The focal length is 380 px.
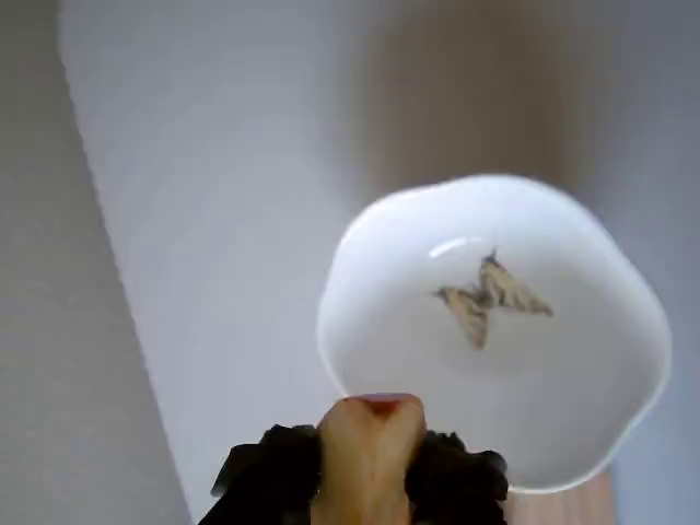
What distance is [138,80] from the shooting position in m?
0.28

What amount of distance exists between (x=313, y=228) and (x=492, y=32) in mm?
135

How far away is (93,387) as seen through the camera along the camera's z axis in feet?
1.01

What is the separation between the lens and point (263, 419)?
318 millimetres

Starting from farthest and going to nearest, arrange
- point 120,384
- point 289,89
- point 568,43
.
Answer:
point 120,384
point 289,89
point 568,43

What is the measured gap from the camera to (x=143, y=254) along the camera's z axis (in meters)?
0.33

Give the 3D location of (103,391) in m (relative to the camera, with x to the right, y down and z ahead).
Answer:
(-0.178, 0.085, 0.313)

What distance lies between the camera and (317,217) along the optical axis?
0.24 metres

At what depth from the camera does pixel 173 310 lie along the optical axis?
0.33 meters

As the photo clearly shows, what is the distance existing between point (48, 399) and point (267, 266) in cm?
19.3

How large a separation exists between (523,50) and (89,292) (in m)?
0.34

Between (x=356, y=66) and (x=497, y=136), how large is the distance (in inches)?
3.29

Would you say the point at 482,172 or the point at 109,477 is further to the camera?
the point at 109,477

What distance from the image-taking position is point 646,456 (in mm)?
191

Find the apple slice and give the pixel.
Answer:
(368,454)

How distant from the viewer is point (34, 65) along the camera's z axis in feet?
0.99

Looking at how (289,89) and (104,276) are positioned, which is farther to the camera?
(104,276)

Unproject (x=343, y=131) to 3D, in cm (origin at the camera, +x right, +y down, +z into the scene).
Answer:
(1.4, -9.0, 22.0)

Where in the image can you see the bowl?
[591, 378]
